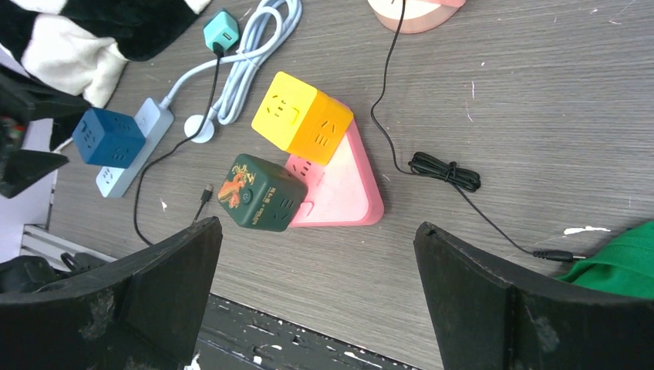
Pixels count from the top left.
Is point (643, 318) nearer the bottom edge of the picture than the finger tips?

Yes.

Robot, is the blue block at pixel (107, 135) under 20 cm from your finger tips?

No

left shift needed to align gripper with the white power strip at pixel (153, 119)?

Yes

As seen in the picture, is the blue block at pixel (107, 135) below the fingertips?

No.

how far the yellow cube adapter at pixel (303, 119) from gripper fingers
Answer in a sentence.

The gap from the gripper tips to the yellow cube adapter at pixel (303, 119) is around 14.9 cm.

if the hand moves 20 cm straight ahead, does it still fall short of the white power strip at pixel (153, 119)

Yes

